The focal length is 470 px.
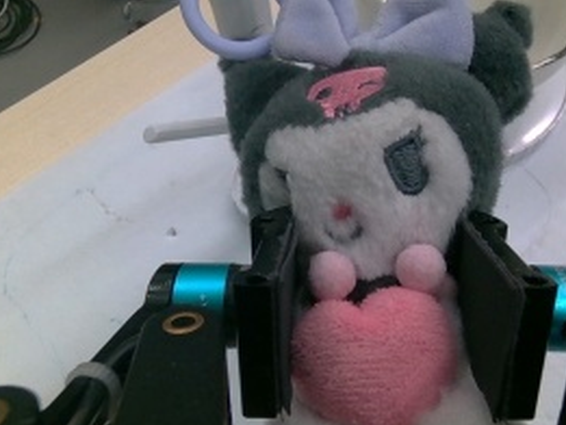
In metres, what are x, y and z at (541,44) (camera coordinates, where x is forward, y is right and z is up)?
(0.250, 0.143, 0.093)

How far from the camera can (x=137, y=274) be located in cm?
28.1

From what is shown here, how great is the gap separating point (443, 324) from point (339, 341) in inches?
0.80

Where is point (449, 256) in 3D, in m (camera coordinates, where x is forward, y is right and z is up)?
(0.093, 0.034, -0.009)

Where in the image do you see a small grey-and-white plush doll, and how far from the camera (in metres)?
(378, 213), 0.090 metres

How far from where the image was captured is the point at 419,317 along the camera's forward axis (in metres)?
0.084

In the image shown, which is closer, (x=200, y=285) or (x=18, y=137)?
(x=200, y=285)

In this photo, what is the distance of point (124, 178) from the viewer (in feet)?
1.011

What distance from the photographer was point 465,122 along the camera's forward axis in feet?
0.291

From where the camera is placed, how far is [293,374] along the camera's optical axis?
8.5cm

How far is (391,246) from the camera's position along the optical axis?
3.57 inches

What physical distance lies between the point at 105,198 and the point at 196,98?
89 mm

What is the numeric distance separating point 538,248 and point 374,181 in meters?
0.221

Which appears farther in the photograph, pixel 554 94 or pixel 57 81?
pixel 57 81

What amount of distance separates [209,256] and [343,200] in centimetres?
19.9

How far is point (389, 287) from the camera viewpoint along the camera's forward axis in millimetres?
91

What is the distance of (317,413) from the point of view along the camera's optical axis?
82 millimetres

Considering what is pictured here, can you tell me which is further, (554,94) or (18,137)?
(18,137)
